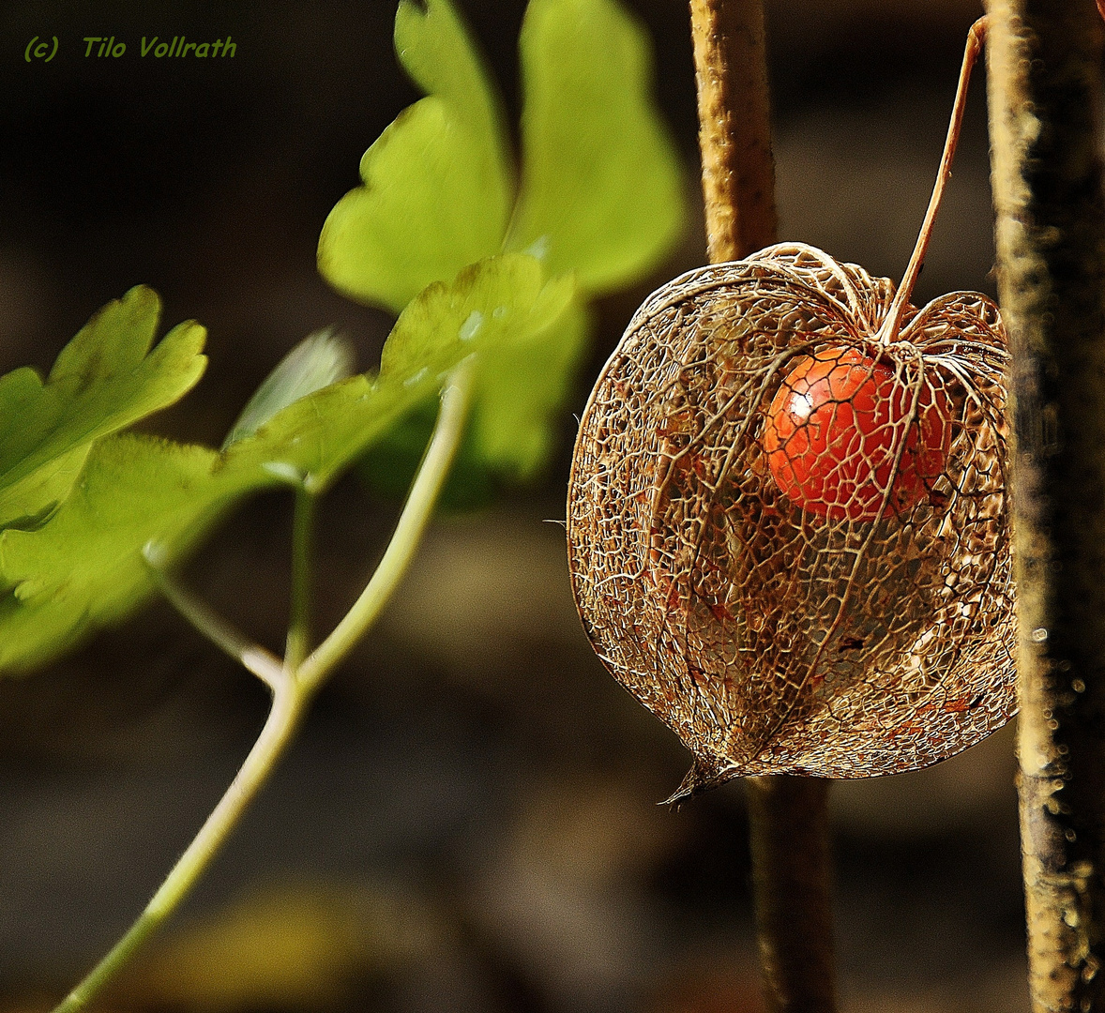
approx. length of the woody stem seen at (937, 188): 24 mm
the red fruit inside husk span across: 13 mm
estimated width of the leaf stem seen at (401, 536): 2 mm
the woody stem seen at (937, 188) camera range: 104 mm
